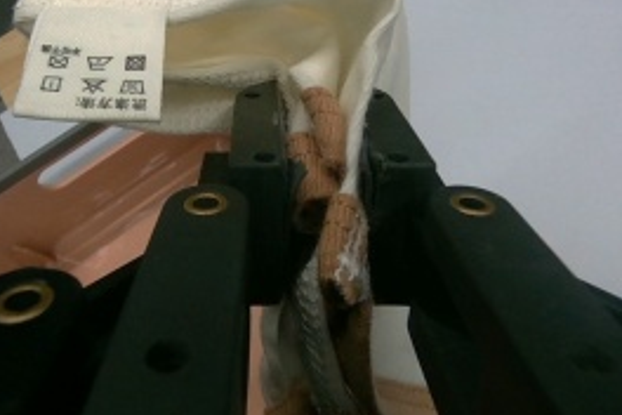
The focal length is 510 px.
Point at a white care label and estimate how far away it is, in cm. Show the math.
Position in the image: (90, 81)
Edges: (26, 60), (160, 67)
Size in the image = √((160 − 26)² + (67 − 60)²) = 134 px
Physical size ≈ 2.4 cm
Depth = focal length × physical size ÷ size in the image = 510 × 2.4 ÷ 134 = 9.1 cm
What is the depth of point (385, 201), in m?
0.083
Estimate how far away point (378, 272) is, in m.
0.087
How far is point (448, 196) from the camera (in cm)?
7.7
